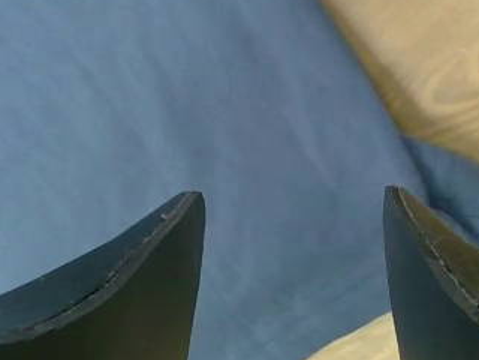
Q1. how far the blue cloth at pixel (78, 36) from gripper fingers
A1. 21.2cm.

